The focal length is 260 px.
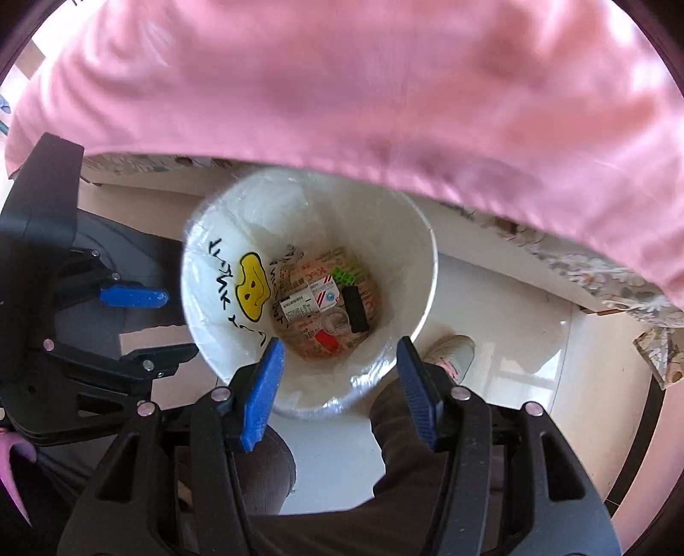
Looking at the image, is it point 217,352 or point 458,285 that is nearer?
point 217,352

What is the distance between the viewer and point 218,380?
19.47 inches

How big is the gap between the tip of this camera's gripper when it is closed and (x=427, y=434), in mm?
67

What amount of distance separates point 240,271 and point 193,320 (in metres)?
0.127

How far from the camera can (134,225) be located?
56.4 cm

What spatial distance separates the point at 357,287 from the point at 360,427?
277 millimetres

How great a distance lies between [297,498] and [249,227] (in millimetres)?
573

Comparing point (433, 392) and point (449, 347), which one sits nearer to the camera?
point (433, 392)

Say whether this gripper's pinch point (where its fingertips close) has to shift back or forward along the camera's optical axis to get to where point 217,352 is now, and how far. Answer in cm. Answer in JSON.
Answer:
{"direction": "forward", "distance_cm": 10.5}

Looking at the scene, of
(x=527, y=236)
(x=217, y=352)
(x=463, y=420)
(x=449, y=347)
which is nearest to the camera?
(x=463, y=420)

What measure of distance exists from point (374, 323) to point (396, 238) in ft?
0.693

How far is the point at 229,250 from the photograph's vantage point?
0.316 meters

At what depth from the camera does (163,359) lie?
0.411 feet

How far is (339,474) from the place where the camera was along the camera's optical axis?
0.443 metres

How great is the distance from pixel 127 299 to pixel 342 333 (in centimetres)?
38.8

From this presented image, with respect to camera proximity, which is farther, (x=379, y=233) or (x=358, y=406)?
(x=358, y=406)

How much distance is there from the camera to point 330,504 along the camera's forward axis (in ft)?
1.407

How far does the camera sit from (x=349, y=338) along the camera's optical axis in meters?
0.482

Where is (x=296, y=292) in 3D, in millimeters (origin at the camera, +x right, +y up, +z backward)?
(-83, -23, -504)

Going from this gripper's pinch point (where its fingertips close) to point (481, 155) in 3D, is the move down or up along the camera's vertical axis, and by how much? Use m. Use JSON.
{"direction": "up", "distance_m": 0.098}

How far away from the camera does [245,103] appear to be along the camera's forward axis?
4.55 inches

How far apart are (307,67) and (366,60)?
28mm

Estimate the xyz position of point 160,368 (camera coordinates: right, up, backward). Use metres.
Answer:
(-0.103, -0.051, -0.120)

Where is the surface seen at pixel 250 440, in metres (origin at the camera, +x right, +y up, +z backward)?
(-0.027, -0.049, -0.066)

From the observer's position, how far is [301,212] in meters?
0.343

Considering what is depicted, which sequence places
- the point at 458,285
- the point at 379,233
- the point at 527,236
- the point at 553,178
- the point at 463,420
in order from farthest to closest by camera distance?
the point at 458,285, the point at 379,233, the point at 527,236, the point at 553,178, the point at 463,420

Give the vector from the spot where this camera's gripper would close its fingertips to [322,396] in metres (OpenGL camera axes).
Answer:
(-0.015, -0.061, -0.077)
